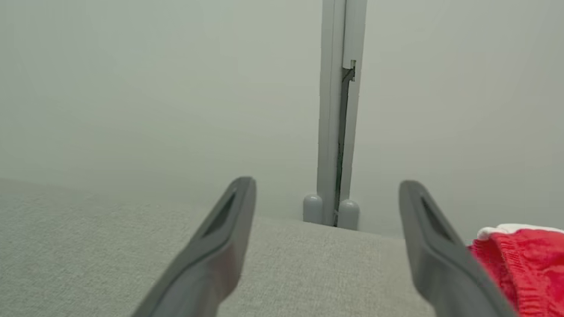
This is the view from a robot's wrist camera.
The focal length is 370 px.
Q: What is the distance between the camera and point (52, 3)?
A: 72.6 cm
B: 118.2 cm
C: 44.6 cm
A: A: 72.6 cm
Q: what depth is point (438, 68) at
A: 253.1 cm
B: 116.6 cm
C: 53.7 cm
D: 549.6 cm
A: C: 53.7 cm
Q: Distance from point (336, 280) to point (521, 216)?
A: 17.2 cm
B: 72.5 cm
C: 27.8 cm
D: 44.9 cm
A: D: 44.9 cm
Q: What's the 3D distance point (176, 6) to point (438, 68)?
A: 28.8 cm
B: 18.7 cm
C: 12.2 cm
D: 44.3 cm
A: D: 44.3 cm
Q: Point (52, 3) from point (471, 100), distance?
A: 40.9 cm
B: 76.2 cm
C: 22.0 cm
D: 141.7 cm
A: B: 76.2 cm
Q: Estimate the camera's range to point (176, 6).
A: 38.0 cm
B: 64.4 cm
A: B: 64.4 cm
Q: How far back from the lens is point (336, 280)?
A: 44.6 cm
B: 31.6 cm
A: B: 31.6 cm
Q: what depth is point (471, 100) at
A: 77.2 cm
B: 53.7 cm
A: B: 53.7 cm
